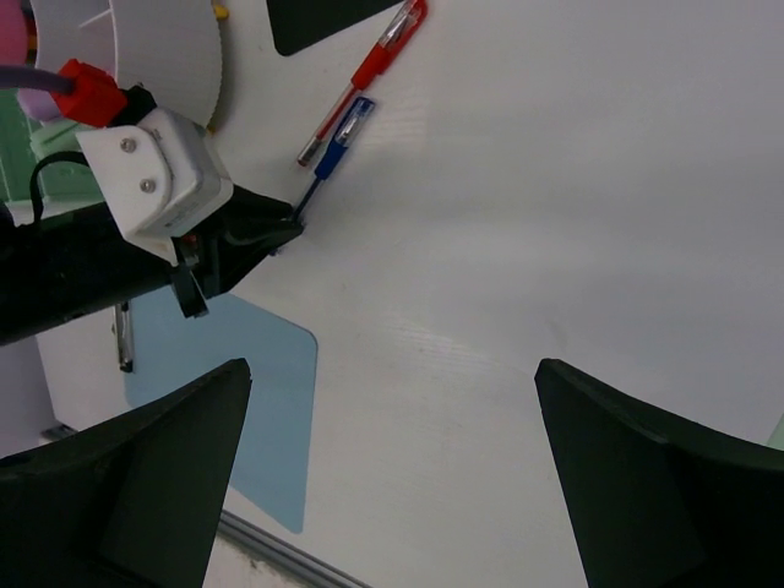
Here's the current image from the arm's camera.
Q1. How far is the red pen seen at (380,58) beyond where the jaws currently end, along the gripper axis?
A: 40.0cm
B: 22.1cm
A1. B

Q2. How far are the tips of the gripper jaws from the blue pen seen at (352,123)?
A: 38.5cm
B: 21.8cm
A2. B

